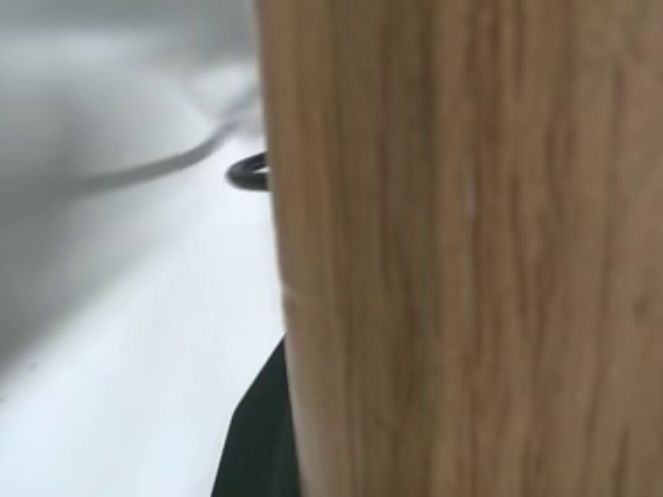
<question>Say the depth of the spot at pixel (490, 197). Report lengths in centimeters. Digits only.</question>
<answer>4.9</answer>
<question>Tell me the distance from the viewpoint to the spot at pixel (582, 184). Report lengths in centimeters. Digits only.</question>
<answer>4.8</answer>
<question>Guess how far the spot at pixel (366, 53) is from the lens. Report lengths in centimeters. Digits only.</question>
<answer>4.7</answer>
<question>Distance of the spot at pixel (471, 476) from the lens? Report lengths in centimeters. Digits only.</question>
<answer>5.7</answer>
